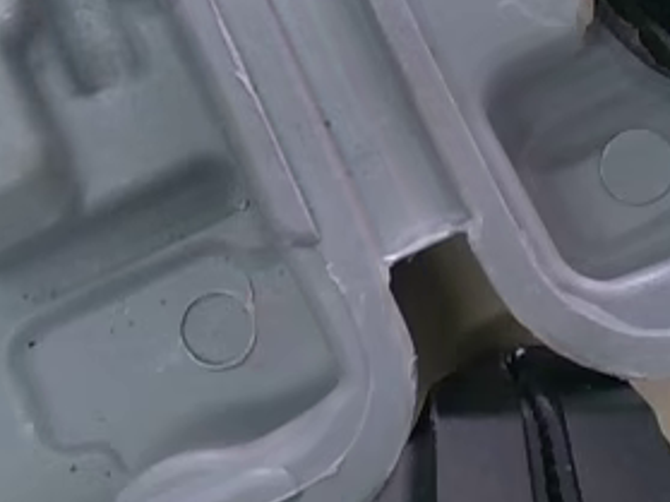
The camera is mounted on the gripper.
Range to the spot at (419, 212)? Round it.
0.08 m, roughly.
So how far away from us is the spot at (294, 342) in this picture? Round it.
About 0.09 m from the camera.
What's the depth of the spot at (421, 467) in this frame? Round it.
Around 0.08 m.
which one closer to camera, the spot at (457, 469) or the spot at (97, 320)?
The spot at (457, 469) is nearer.
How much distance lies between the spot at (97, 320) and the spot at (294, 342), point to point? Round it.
Approximately 0.02 m.
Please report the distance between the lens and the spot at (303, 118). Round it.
Close to 0.09 m.
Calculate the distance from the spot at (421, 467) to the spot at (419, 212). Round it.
The distance is about 0.02 m.
